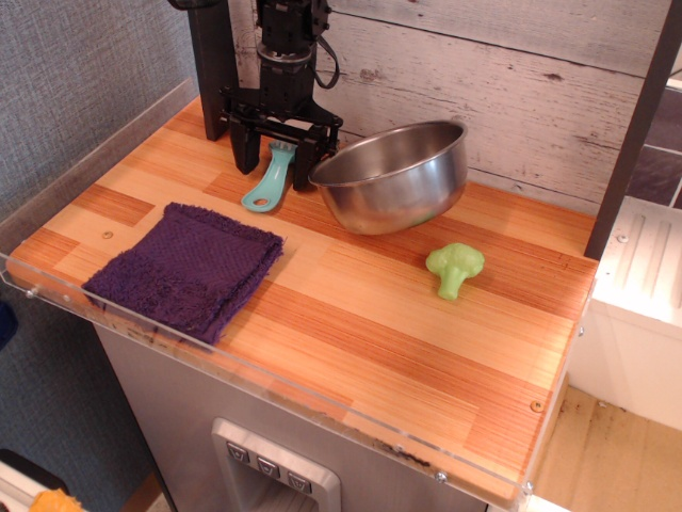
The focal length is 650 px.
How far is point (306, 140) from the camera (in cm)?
50.1
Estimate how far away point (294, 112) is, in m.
0.499
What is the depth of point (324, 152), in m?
0.511
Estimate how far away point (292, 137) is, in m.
0.513
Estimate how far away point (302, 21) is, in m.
0.453
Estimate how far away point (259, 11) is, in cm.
46.0
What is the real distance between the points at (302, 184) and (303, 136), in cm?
4.0
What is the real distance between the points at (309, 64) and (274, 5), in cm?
6.0
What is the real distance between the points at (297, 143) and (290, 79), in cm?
5.2
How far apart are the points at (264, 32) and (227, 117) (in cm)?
8.6
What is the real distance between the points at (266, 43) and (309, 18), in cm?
3.7
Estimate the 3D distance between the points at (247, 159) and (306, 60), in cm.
10.6
